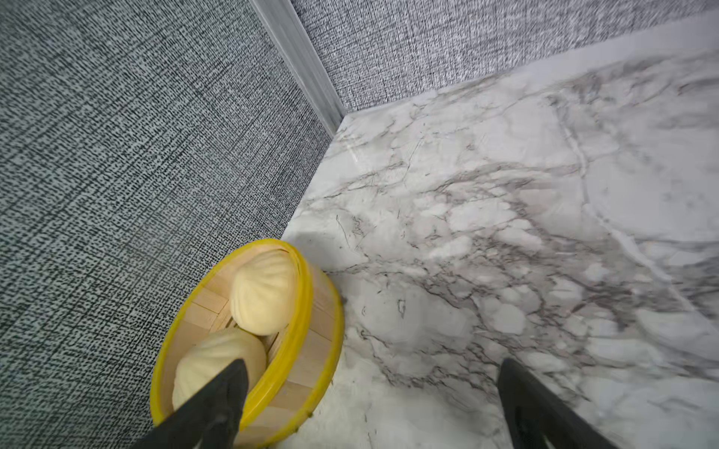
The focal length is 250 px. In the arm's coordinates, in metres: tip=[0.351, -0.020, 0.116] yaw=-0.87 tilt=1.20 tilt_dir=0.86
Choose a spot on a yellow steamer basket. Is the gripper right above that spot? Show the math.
Yellow steamer basket: pixel (303, 350)
Spot straight below the gripper: (428, 407)
Error right in the image ≈ -0.068 m
Error up in the image ≈ 0.028 m
Image right, in the arm's axes = (cos(yaw), sin(yaw)) = (cos(-0.87), sin(-0.87)) = (0.645, -0.764)
Image up, in the arm's axes = (-sin(yaw), cos(yaw)) = (0.764, 0.645)
Move = error right * image right + error up * image up = -0.068 * (0.645, -0.764) + 0.028 * (0.764, 0.645) = (-0.022, 0.070) m
Target = tip + move = (0.351, -0.020) + (-0.022, 0.070) = (0.329, 0.050) m
Length of the move = sqrt((-0.022)^2 + 0.070^2) = 0.073 m
Lined up (within 0.02 m)? 0.073 >= 0.02, so no
